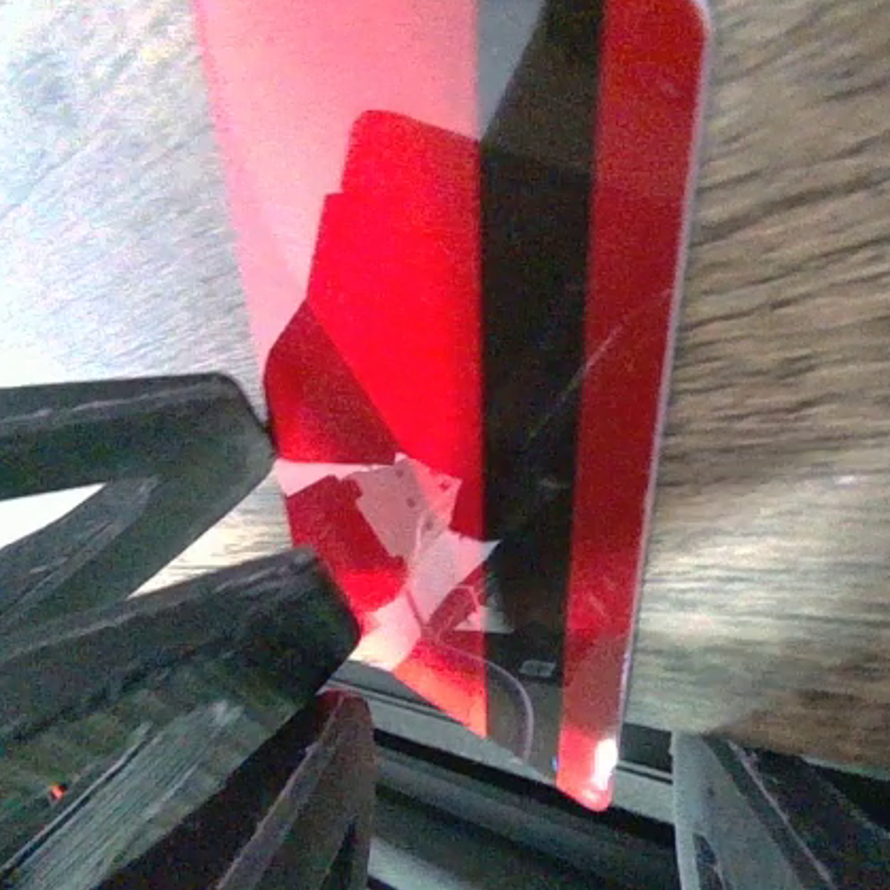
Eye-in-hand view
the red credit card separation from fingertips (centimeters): 6.5
